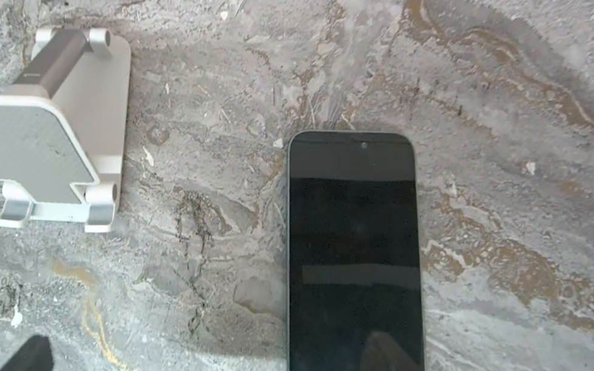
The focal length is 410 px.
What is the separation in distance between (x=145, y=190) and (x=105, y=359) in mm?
91

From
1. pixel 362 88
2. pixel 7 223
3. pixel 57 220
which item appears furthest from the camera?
pixel 362 88

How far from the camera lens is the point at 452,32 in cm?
27.1

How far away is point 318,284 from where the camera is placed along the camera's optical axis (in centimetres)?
24.1

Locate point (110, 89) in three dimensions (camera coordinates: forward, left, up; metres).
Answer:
(0.231, 0.116, 0.055)

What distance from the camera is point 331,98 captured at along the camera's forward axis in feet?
0.84

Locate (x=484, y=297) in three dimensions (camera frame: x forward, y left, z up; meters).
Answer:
(0.261, -0.097, -0.054)

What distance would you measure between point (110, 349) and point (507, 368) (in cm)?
21.4

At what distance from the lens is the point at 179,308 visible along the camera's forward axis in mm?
236

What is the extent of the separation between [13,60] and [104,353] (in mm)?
182

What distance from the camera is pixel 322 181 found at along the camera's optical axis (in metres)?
0.24

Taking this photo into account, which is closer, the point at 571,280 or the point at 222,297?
the point at 222,297

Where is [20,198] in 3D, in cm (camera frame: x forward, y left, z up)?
(21.3, 16.1, -0.9)

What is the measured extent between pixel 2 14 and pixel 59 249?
0.508 feet

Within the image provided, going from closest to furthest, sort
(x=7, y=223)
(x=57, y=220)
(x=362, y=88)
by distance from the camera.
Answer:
(x=7, y=223)
(x=57, y=220)
(x=362, y=88)

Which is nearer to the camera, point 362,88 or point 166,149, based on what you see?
point 166,149

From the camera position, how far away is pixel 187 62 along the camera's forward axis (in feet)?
0.81

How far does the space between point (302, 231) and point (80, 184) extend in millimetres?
124

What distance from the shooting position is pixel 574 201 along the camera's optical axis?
27.2 cm

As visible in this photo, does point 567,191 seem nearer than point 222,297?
No

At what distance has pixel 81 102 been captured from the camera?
228 millimetres

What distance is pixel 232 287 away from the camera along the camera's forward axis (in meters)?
0.24

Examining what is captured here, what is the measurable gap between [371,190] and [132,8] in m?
0.18
